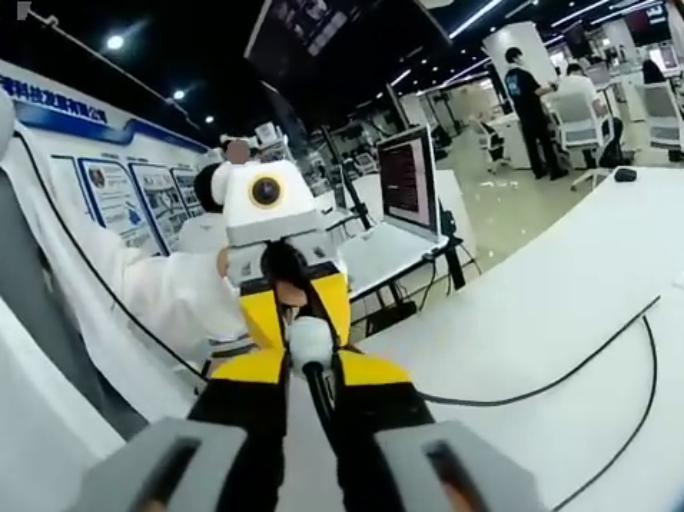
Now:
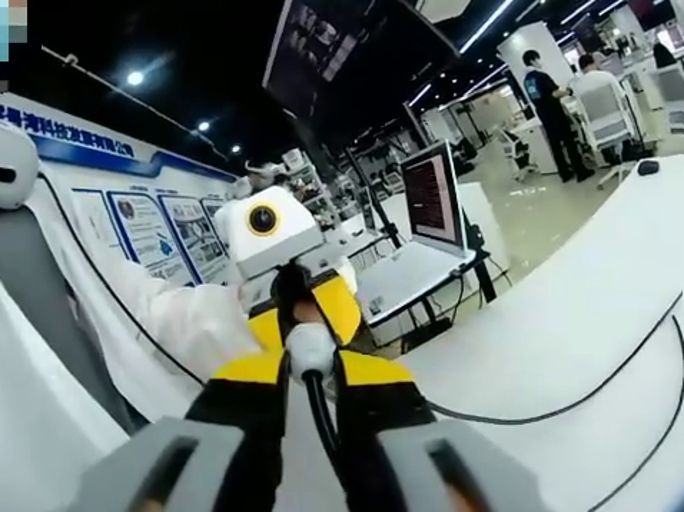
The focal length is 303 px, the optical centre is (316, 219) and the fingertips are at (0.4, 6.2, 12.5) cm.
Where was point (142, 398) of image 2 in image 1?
[116, 372]
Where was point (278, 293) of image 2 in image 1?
[269, 272]
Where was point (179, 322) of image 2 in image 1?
[154, 292]
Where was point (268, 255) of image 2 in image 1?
[261, 228]
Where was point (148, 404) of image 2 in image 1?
[122, 378]
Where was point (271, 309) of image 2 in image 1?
[266, 290]
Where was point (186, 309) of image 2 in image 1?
[161, 279]
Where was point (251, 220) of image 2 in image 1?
[253, 191]
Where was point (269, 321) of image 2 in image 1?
[265, 303]
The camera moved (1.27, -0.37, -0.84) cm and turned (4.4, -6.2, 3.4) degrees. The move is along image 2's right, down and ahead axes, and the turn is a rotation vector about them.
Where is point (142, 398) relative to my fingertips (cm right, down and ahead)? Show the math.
In image 1: (116, 372)
Lens distortion: too large to triangulate
Depth ≈ 20.8 cm
Right of the camera ≈ -16.0 cm
Down from the camera ≈ 16.5 cm
Offset = (right, down, depth) - fingertips = (-16.0, 16.5, 20.8) - (0.4, 6.2, 12.5) = (-16.4, 10.3, 8.3) cm
Between the fingers? no
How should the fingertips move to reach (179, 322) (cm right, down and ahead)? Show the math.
In image 1: (154, 292)
Lens distortion: too large to triangulate
Depth ≈ 31.7 cm
Right of the camera ≈ -16.2 cm
Down from the camera ≈ 12.2 cm
Offset = (right, down, depth) - fingertips = (-16.2, 12.2, 31.7) - (0.4, 6.2, 12.5) = (-16.6, 6.0, 19.2) cm
Between the fingers? no
